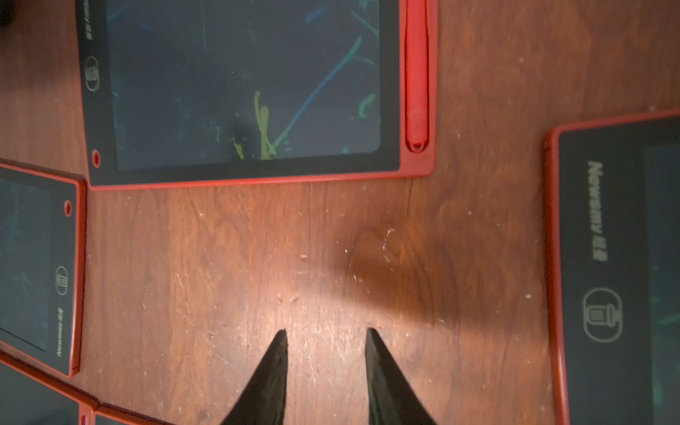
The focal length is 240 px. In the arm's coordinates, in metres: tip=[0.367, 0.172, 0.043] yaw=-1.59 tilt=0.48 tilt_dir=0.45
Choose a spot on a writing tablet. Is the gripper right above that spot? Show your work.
Writing tablet: pixel (242, 84)
Going straight down, the gripper lands at: (345, 311)
Error right in the picture ≈ -0.057 m
Error up in the picture ≈ 0.112 m
Picture right, in the arm's axes = (cos(yaw), sin(yaw)) = (cos(-1.59), sin(-1.59)) = (-0.019, -1.000)
Picture up, in the arm's axes = (-sin(yaw), cos(yaw)) = (1.000, -0.019)
Move = error right × picture right + error up × picture up = -0.057 × (-0.019, -1.000) + 0.112 × (1.000, -0.019) = (0.113, 0.055) m
Goal = tip + move = (0.367, 0.172) + (0.113, 0.055) = (0.480, 0.227) m
Distance to move = √(0.113² + 0.055²) = 0.126 m
Lined up (within 0.02 m)? 0.126 ≥ 0.02, so no
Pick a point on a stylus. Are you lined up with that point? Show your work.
Stylus: pixel (416, 73)
Going straight down, the gripper lands at: (345, 311)
Error right in the picture ≈ 0.033 m
Error up in the picture ≈ 0.109 m
Picture right, in the arm's axes = (cos(yaw), sin(yaw)) = (cos(-1.59), sin(-1.59)) = (-0.019, -1.000)
Picture up, in the arm's axes = (-sin(yaw), cos(yaw)) = (1.000, -0.019)
Move = error right × picture right + error up × picture up = 0.033 × (-0.019, -1.000) + 0.109 × (1.000, -0.019) = (0.108, -0.035) m
Goal = tip + move = (0.367, 0.172) + (0.108, -0.035) = (0.475, 0.137) m
Distance to move = √(0.108² + (-0.035)²) = 0.114 m
Lined up (within 0.02 m)? 0.114 ≥ 0.02, so no
